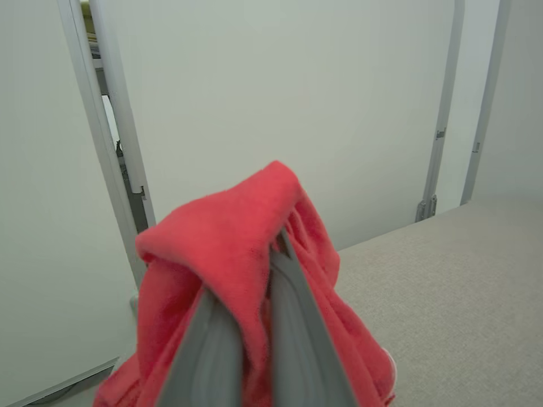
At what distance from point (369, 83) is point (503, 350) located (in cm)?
67.7

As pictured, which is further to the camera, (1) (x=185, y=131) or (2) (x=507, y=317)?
(1) (x=185, y=131)

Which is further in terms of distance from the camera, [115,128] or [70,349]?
[70,349]

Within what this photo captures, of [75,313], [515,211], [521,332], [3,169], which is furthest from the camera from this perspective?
[515,211]

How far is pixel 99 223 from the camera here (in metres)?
0.556

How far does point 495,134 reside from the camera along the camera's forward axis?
883 mm

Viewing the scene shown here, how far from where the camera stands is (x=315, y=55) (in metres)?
0.666

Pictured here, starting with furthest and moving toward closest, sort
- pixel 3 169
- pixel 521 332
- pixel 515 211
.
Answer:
pixel 515 211 → pixel 3 169 → pixel 521 332

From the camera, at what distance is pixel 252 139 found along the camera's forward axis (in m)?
0.666

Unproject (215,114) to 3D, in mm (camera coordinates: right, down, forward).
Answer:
(-123, -196, 601)

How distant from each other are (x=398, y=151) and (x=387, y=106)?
0.176 m

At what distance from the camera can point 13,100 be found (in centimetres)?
42.2

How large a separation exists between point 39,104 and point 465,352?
0.739 m

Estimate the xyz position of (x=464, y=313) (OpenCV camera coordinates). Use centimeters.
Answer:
(28.1, 16.1, 40.7)

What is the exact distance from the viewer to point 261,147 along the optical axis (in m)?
0.688

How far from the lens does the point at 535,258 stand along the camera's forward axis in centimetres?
52.1

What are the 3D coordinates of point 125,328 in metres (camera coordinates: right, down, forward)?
(-0.363, 0.311, 0.669)

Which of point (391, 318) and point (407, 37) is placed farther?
point (407, 37)

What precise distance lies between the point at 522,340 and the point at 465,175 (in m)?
0.784

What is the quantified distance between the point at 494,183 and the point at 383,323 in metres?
0.817

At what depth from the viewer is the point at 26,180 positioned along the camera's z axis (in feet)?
1.525

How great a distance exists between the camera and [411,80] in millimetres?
856

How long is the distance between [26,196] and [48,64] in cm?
23.6
